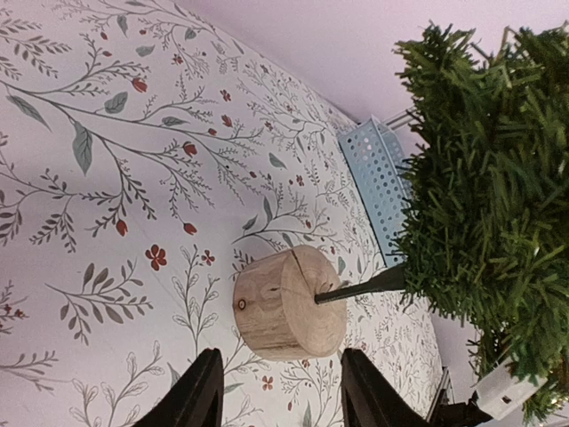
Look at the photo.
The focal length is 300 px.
If a tag for the gripper must sit beside it facing the thin trunk, should it go on the gripper's right or left side?
Answer:
Right
If we cropped this photo down to only its left half, would the thin trunk still be in it?
Answer:
No
